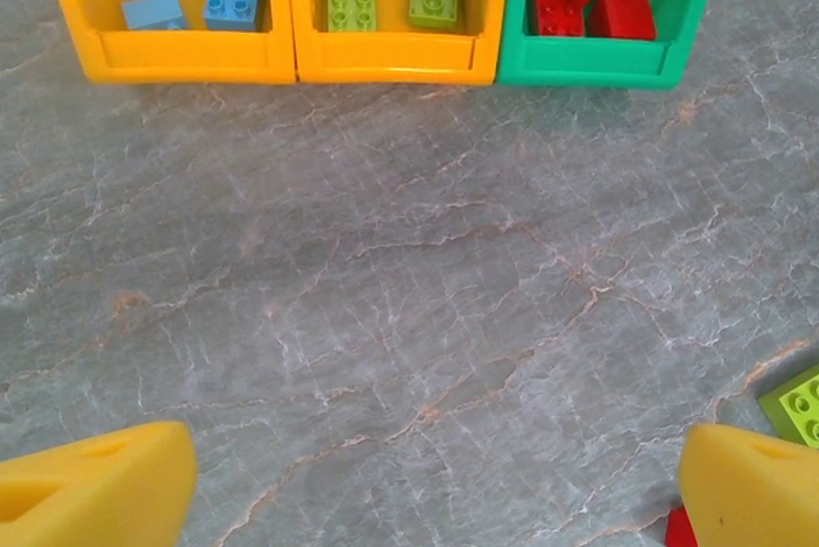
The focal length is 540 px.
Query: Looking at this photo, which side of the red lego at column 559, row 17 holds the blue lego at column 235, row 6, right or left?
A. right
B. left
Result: B
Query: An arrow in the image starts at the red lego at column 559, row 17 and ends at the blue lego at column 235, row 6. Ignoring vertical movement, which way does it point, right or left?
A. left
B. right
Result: A
